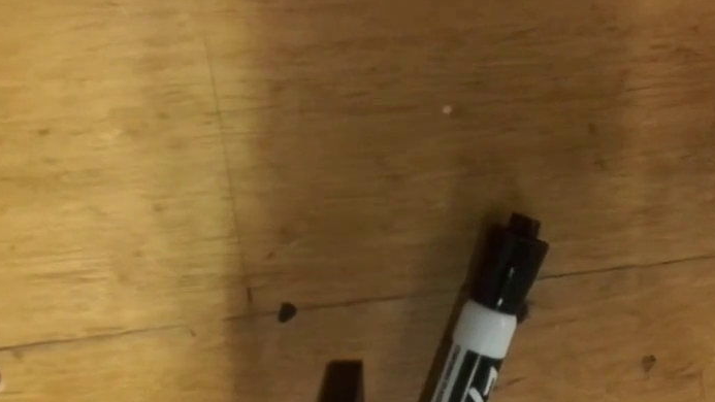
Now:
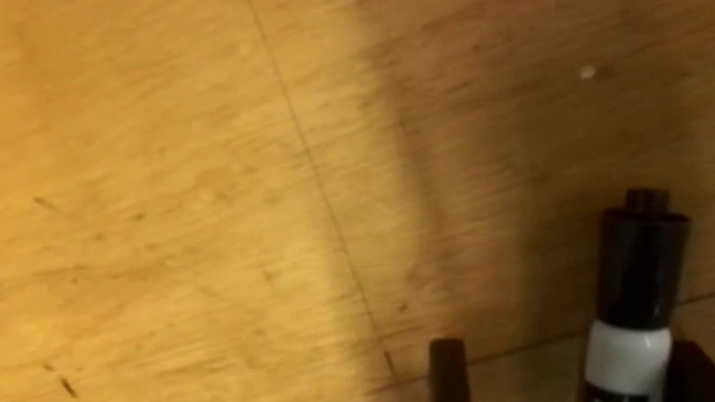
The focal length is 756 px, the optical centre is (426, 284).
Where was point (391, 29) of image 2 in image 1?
[310, 37]
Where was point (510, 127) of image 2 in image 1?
[384, 134]
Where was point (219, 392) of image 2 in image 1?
[85, 300]
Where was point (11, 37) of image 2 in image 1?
out of view
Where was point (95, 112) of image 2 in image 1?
[21, 30]
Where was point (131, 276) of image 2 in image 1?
[21, 183]
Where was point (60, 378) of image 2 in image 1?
out of view
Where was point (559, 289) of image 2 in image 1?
[395, 261]
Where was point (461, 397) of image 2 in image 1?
on the gripper
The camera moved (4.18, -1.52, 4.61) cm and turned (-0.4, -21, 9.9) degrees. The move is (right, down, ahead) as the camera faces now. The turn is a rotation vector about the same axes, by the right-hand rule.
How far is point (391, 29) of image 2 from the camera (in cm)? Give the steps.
Match in image 1: (310, 37)
Lens distortion: small
Corrected for the turn = (310, 37) rotated by (0.4, 21, -9.9) degrees = (547, 30)
Shift in x = 547 − 391 = 156 px
Pixels from centre = 547 − 426 = 121 px
Depth = (focal length × move right − pixels from centre × move ahead) ÷ shift = (756 × 4.18 − 121 × 4.61) ÷ 156 = (3160.08 − 557.81) ÷ 156 = 2602.27 ÷ 156 = 16.7 cm
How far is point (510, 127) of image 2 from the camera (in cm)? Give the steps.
Match in image 1: (384, 134)
Lens distortion: small
Corrected for the turn = (384, 134) rotated by (0.4, 21, -9.9) degrees = (640, 107)
Shift in x = 640 − 510 = 130 px
Pixels from centre = 640 − 426 = 214 px
Depth = (focal length × move right − pixels from centre × move ahead) ÷ shift = (756 × 4.18 − 214 × 4.61) ÷ 130 = (3160.08 − 986.54) ÷ 130 = 2173.54 ÷ 130 = 16.7 cm
